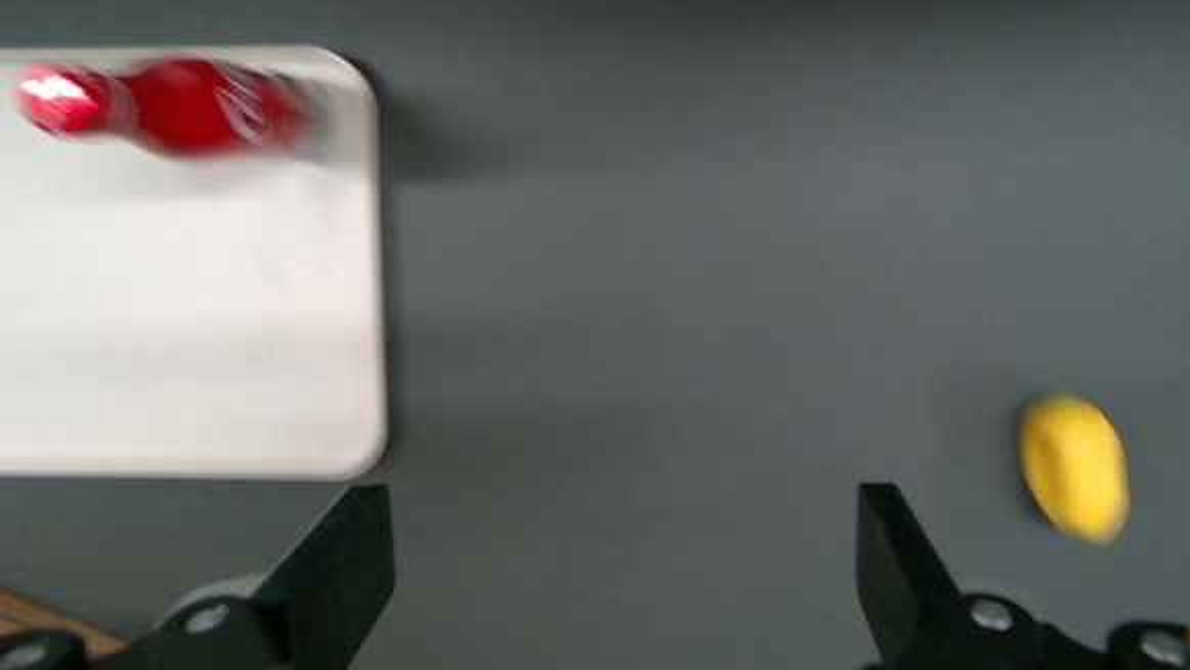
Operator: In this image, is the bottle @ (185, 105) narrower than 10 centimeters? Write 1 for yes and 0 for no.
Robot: 1
